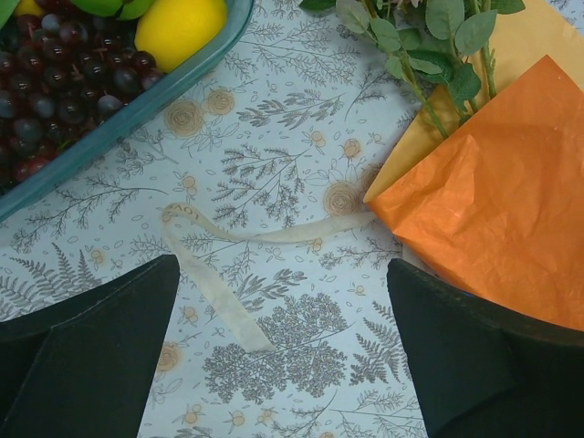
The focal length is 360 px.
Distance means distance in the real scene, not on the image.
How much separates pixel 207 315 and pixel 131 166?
0.168 meters

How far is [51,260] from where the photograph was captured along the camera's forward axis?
0.352 m

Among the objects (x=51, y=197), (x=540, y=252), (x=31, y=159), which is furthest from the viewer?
(x=51, y=197)

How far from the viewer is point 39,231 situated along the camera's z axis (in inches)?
13.84

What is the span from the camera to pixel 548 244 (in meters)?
0.328

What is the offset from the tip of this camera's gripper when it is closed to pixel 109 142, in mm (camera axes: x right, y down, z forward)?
(-138, -81, 133)

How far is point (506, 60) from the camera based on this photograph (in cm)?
38.1

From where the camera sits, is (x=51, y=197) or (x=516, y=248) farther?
(x=51, y=197)

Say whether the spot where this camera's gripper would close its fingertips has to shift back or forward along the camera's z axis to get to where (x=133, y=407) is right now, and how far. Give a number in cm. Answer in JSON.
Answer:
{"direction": "back", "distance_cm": 4.1}

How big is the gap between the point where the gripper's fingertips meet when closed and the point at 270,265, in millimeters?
217

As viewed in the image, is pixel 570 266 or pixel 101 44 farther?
pixel 570 266

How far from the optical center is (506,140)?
0.326m

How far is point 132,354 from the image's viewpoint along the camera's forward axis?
107 mm

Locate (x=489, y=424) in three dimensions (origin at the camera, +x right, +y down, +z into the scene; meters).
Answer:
(0.044, 0.044, 0.077)

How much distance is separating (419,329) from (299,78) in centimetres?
31.7

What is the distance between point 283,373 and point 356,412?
0.086 m

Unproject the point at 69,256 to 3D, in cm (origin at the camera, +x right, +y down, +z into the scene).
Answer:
(-21.4, 3.4, 35.3)

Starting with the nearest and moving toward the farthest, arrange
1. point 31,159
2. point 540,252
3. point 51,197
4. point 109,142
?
1. point 109,142
2. point 31,159
3. point 540,252
4. point 51,197

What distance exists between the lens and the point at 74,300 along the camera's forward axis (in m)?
0.094

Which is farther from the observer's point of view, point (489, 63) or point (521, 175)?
point (489, 63)

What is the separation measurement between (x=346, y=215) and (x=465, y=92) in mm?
166

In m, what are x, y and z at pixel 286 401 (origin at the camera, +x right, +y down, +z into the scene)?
(0.001, 0.183, 0.362)

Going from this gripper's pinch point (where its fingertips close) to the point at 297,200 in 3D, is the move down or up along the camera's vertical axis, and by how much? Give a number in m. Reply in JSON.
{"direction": "up", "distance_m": 0.040}

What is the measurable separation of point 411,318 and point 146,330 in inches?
3.49

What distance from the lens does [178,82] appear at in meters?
0.279

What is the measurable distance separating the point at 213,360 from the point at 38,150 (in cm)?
25.0

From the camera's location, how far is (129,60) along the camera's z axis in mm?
300
